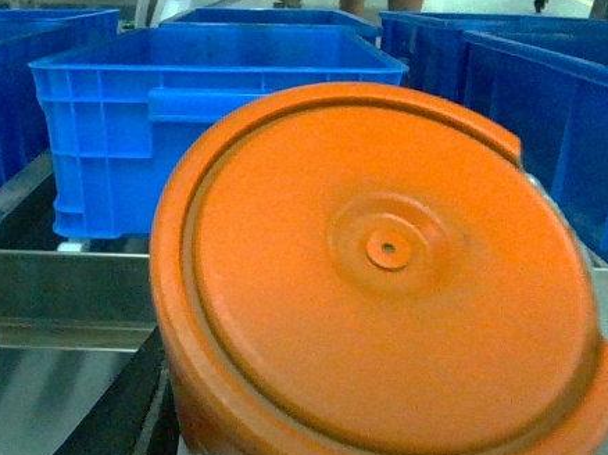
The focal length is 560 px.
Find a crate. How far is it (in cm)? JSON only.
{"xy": [127, 101], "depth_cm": 46.9}
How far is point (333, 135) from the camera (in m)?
0.07
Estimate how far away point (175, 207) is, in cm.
6.3
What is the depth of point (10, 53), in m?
0.62
